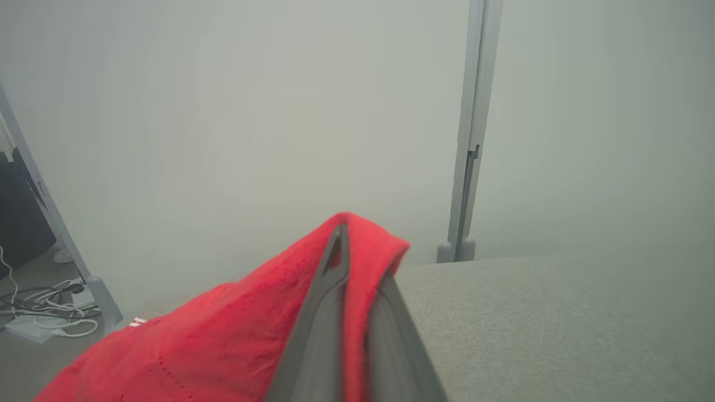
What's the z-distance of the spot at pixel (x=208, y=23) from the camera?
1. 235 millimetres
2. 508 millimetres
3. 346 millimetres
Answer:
2
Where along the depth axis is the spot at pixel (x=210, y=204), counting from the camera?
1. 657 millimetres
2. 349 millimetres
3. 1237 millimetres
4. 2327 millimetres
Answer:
1
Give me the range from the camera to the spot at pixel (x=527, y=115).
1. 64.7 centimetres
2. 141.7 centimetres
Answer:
1
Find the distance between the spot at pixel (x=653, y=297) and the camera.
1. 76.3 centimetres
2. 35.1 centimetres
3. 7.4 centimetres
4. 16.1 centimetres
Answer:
2
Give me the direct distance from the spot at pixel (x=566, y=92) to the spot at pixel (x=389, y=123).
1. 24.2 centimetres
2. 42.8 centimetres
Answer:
2
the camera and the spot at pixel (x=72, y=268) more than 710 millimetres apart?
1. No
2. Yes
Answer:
2
